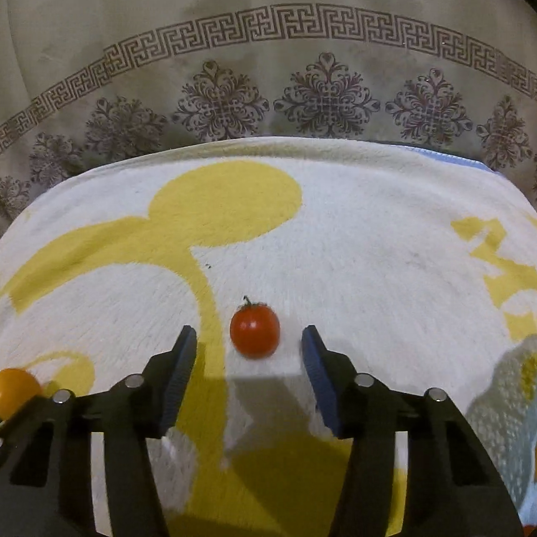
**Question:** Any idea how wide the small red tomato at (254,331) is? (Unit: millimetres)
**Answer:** Looks like 27 mm.

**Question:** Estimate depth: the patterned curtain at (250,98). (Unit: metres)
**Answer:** I'd estimate 0.301 m.

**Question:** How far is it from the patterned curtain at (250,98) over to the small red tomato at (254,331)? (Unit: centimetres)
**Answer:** ~31.8 cm

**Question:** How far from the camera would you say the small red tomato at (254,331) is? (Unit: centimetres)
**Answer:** Maybe 12.3 cm.

